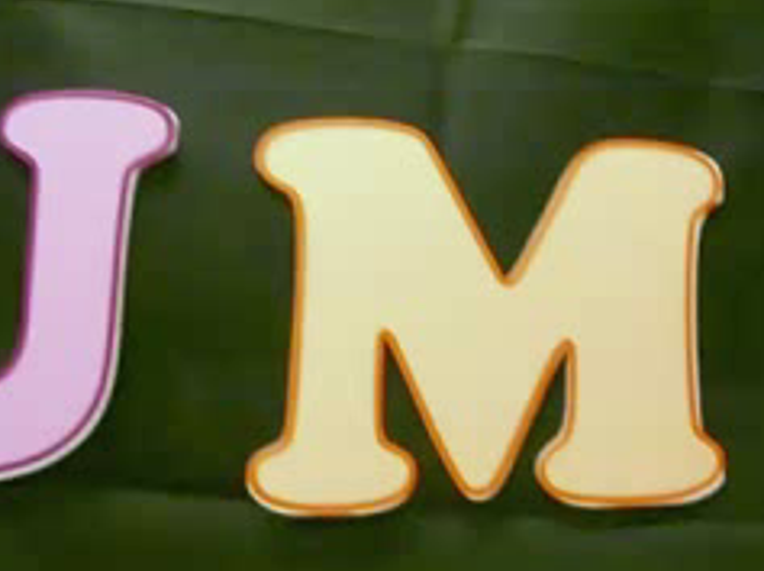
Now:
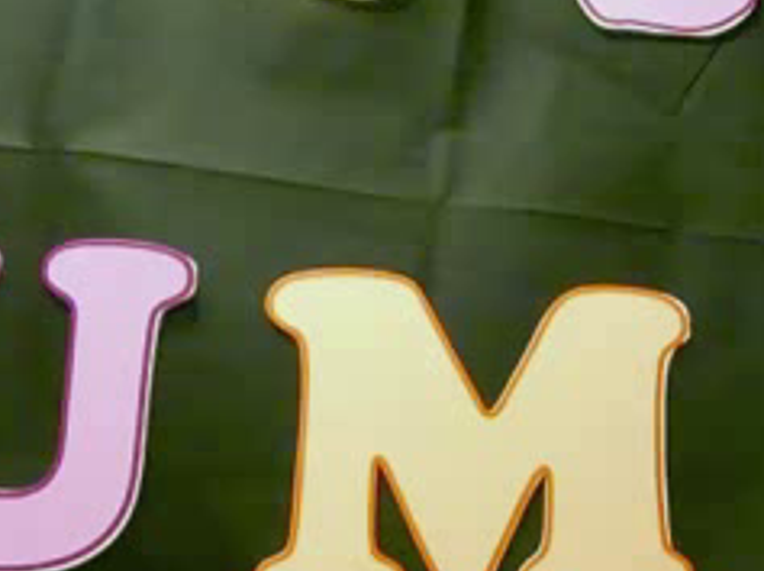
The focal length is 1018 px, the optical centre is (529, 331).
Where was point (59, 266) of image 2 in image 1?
[19, 122]
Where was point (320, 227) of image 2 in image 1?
[316, 73]
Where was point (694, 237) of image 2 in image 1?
[727, 90]
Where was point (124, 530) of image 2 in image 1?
[97, 424]
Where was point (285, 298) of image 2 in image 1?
[277, 152]
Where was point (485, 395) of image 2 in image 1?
[501, 259]
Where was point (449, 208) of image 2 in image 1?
[460, 53]
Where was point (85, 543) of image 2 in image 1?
[53, 440]
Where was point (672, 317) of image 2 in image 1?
[703, 176]
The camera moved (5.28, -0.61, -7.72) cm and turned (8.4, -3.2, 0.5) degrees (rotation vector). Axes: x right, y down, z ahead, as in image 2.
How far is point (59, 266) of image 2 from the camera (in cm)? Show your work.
Match in image 1: (19, 122)
Lens distortion: too large to triangulate
Depth by eye ~ 73.1 cm
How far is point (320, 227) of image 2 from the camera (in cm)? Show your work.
Match in image 1: (316, 73)
Lens distortion: too large to triangulate
Depth by eye ~ 78.0 cm
